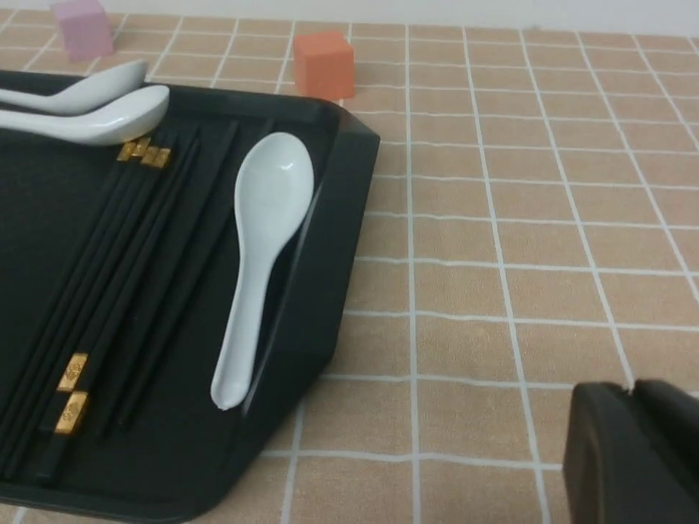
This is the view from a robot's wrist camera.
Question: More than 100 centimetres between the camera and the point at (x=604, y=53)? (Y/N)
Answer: N

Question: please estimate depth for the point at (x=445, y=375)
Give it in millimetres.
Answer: Around 302 millimetres.

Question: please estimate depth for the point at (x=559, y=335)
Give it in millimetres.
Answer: The depth is 321 millimetres.

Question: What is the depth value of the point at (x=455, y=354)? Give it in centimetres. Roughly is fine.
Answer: 31 centimetres or so.

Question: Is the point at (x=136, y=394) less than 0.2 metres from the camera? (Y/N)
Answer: N

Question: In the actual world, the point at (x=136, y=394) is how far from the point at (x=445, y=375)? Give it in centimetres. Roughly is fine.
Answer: Just about 14 centimetres.

